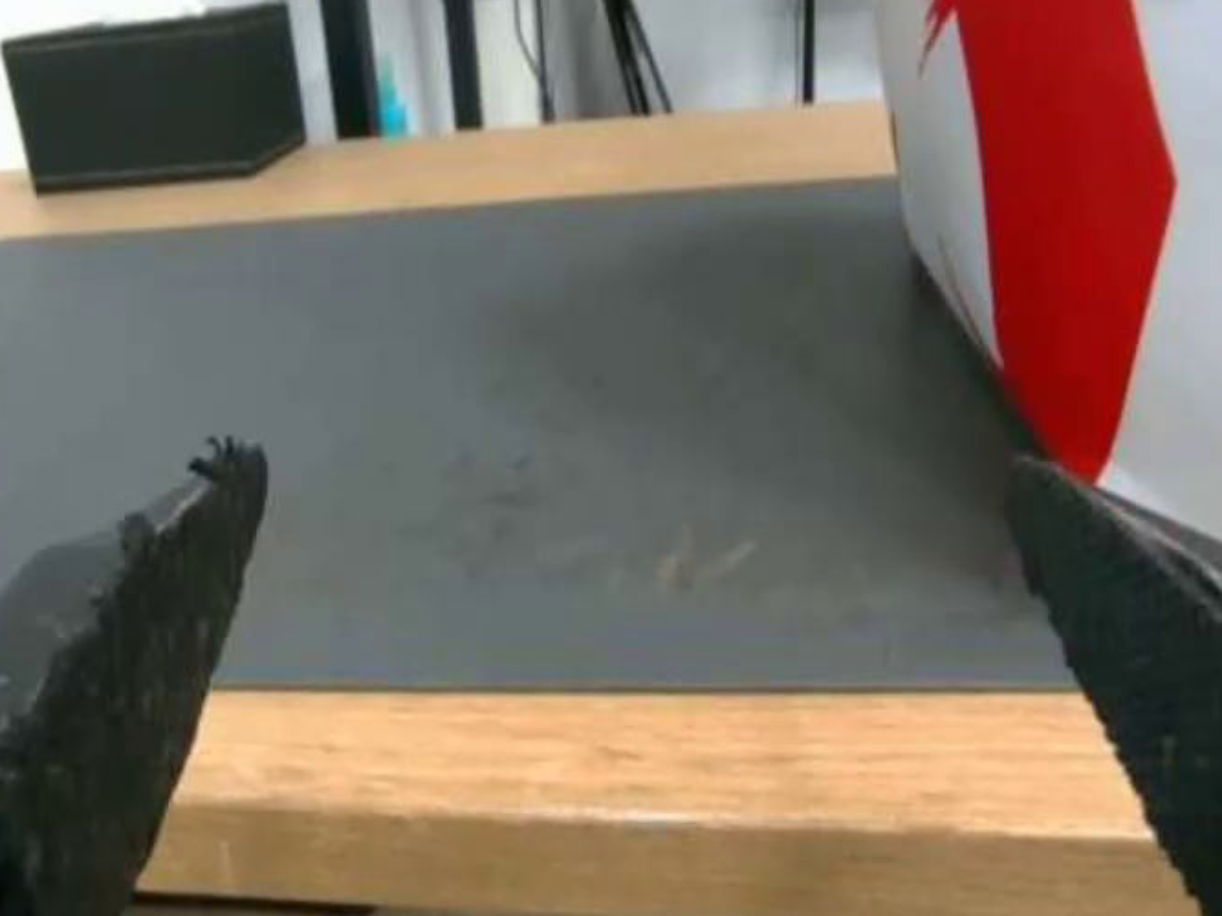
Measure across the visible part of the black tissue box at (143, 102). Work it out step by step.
Real size ≈ 23.0 cm
Edge pixels: (17, 118), (297, 84)
Apparent size = √((297 - 17)² + (118 - 84)²) = 282 px
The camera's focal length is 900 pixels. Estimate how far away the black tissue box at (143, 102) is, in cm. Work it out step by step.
Distance from the camera = focal length · real size / apparent size = 900 · 23.0 / 282 = 73.4 cm
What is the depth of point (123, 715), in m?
0.09
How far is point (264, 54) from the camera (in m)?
0.76
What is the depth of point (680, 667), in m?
0.23
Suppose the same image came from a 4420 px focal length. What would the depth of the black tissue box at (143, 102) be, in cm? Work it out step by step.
Distance from the camera = focal length · real size / apparent size = 4420 · 23.0 / 282 = 360.5 cm
